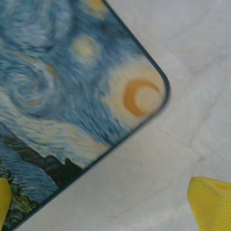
hmm, the starry-night tin @ [42, 81]... left of my hand or right?
left
How deep is the starry-night tin @ [42, 81] relative to the fingertips, in the gripper's pointing direction?
99 millimeters
